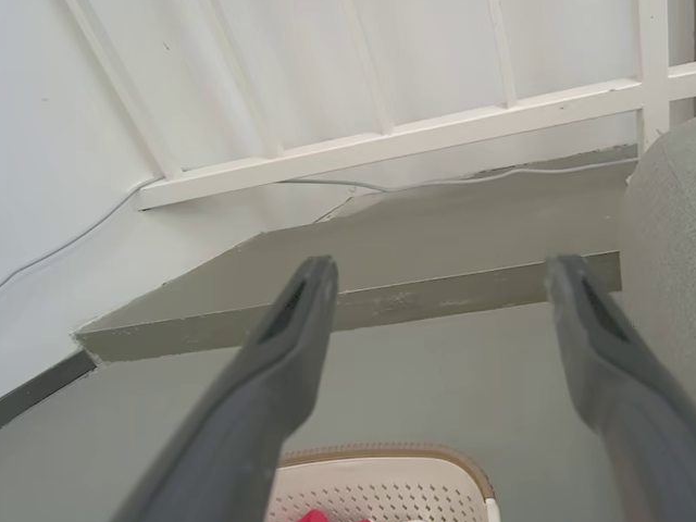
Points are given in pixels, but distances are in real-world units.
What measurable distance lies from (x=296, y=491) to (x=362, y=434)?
16.9 centimetres

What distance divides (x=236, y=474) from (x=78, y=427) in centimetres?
95.7

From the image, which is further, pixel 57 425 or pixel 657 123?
pixel 57 425

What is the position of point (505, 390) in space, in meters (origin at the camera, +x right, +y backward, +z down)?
(0.200, -0.661, 0.164)

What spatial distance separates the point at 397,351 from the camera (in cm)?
78.7

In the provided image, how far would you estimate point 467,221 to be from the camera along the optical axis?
0.878 m

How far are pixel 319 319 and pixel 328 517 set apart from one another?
51.6 cm

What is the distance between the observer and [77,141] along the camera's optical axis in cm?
89.5

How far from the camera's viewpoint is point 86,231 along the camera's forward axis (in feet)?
3.114

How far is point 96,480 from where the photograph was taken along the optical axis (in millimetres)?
800

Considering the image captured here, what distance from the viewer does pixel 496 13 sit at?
0.676 meters

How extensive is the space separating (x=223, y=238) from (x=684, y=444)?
3.455 ft

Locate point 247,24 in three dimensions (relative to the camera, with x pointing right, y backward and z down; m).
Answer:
(-0.177, -0.964, -0.424)

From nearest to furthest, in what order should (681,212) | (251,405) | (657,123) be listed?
(251,405), (681,212), (657,123)

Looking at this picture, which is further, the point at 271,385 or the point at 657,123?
the point at 657,123

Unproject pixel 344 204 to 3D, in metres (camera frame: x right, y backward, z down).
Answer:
(-0.003, -1.101, -0.114)

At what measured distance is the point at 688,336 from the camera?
309 millimetres

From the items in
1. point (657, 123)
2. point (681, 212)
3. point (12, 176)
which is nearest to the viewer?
point (681, 212)

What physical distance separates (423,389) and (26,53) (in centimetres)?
74.7

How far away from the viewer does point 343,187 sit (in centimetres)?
113.2

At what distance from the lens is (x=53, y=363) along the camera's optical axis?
100.4 cm

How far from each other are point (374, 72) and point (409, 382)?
0.438 meters
